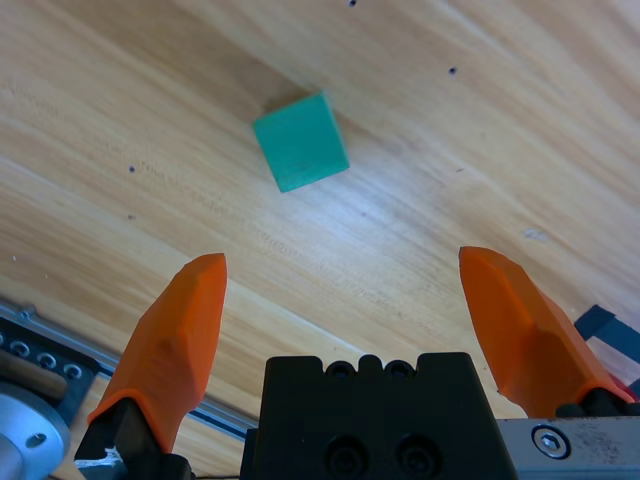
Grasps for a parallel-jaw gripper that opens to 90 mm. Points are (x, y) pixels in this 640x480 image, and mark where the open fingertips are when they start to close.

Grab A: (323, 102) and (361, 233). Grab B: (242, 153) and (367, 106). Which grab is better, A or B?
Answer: B

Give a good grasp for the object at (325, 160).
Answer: [[255, 154], [356, 116]]

